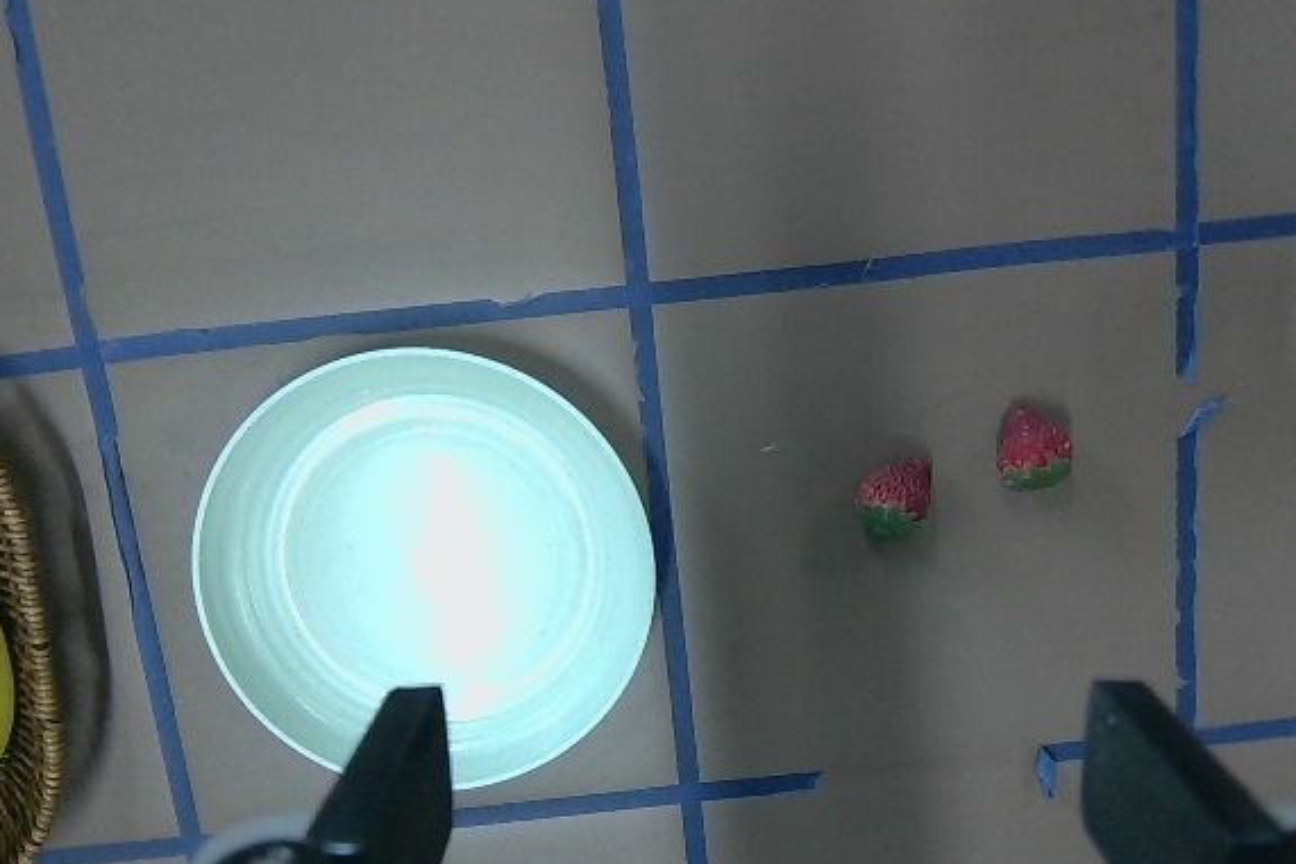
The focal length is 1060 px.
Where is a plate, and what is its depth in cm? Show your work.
Position in the image: (421, 520)
Opposite edges: (196, 532), (652, 598)
Apparent size = sqrt((652 - 196)**2 + (598 - 532)**2) = 461 px
Actual size ~ 19.6 cm
Distance from the camera = focal length * actual size / apparent size = 1060 * 19.6 / 461 = 45.1 cm
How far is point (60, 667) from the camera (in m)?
0.482
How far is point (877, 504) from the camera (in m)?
0.450
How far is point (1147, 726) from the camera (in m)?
0.128
